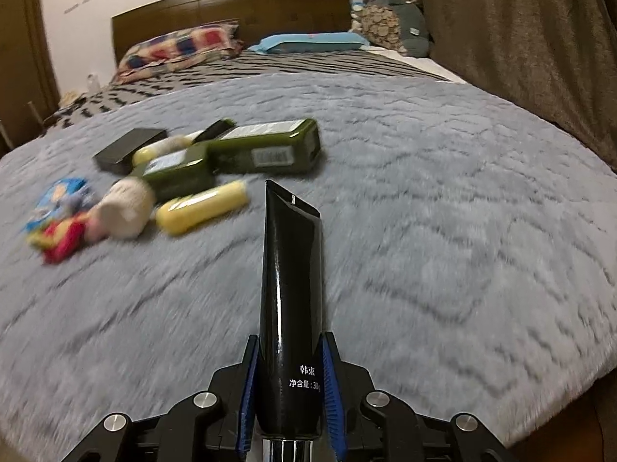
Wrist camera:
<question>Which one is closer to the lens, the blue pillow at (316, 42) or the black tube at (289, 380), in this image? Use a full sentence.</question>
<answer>In the depth comparison of the blue pillow at (316, 42) and the black tube at (289, 380), the closer one is the black tube.</answer>
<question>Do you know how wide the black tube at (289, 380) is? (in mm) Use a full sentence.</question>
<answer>The estimated width of the black tube at (289, 380) is 24 mm.</answer>
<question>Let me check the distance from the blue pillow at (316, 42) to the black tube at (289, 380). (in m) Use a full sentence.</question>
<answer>The blue pillow at (316, 42) and the black tube at (289, 380) sit about 1.546 m from each other.</answer>
